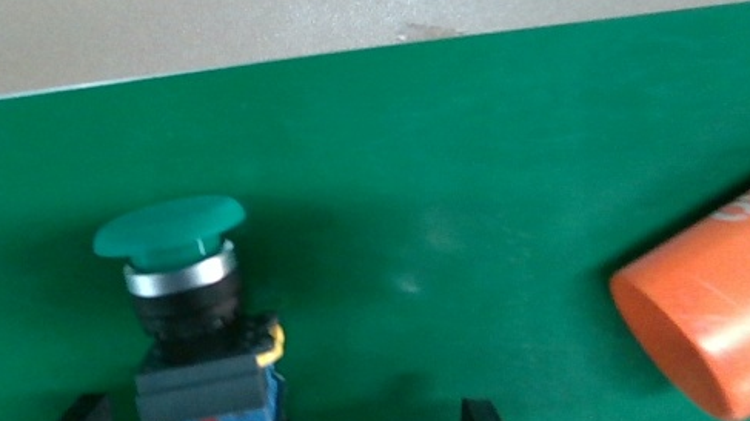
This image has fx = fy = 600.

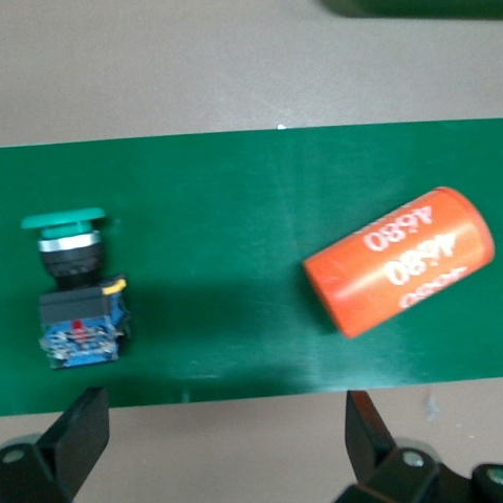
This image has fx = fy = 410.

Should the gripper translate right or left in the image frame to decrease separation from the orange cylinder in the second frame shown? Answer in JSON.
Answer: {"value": "right"}
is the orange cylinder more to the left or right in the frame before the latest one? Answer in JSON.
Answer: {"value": "right"}
